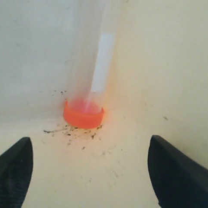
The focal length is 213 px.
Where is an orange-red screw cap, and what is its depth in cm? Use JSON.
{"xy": [82, 115], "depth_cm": 19.6}
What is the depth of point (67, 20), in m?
0.16
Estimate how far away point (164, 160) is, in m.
0.10
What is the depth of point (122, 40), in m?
0.18
